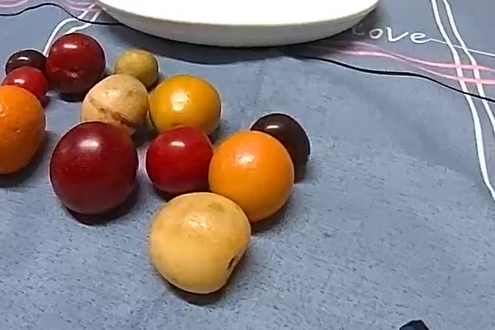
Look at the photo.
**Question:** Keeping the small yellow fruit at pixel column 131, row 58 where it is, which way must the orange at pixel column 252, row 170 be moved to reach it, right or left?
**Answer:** left

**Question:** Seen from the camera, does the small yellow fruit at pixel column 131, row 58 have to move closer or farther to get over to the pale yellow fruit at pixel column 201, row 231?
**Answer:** closer

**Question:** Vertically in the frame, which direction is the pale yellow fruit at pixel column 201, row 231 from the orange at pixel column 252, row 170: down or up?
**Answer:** down

